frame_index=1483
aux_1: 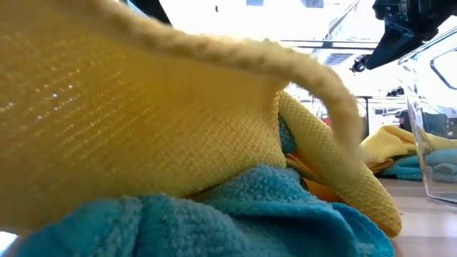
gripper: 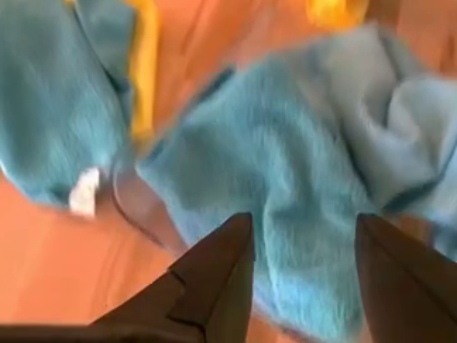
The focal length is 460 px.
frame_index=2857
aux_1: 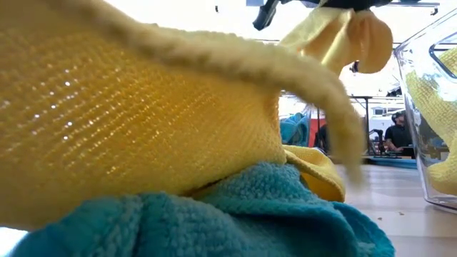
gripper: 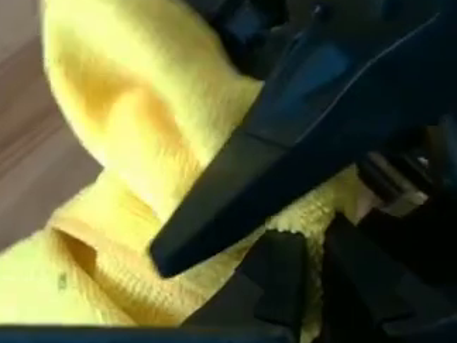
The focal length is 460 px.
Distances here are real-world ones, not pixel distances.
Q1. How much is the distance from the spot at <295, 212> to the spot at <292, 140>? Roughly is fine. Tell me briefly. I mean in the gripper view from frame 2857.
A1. Roughly 2 cm in a straight line.

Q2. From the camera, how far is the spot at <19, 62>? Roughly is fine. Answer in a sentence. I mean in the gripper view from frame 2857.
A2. I'd say 36 cm.

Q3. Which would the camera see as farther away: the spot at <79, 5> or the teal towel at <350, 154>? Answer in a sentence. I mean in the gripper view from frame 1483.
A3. The more distant is the spot at <79, 5>.

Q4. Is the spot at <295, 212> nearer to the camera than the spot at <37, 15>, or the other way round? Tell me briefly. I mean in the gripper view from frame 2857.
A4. Looks like the spot at <295, 212>.

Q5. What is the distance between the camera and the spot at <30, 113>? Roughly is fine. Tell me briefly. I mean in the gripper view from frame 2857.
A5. Looks like 35 cm.

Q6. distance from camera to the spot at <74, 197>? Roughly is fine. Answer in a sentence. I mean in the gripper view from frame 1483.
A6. Its depth is about 33 cm.

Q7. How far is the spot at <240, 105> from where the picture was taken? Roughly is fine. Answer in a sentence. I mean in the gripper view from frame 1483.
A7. It's 27 cm away.

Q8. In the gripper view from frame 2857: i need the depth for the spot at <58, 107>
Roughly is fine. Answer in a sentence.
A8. The spot at <58, 107> sits about 36 cm away.

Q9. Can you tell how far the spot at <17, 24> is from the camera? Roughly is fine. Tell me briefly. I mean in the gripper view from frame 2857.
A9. Close to 37 cm.

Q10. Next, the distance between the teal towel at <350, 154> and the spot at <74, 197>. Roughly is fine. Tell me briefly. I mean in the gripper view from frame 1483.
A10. ~19 cm

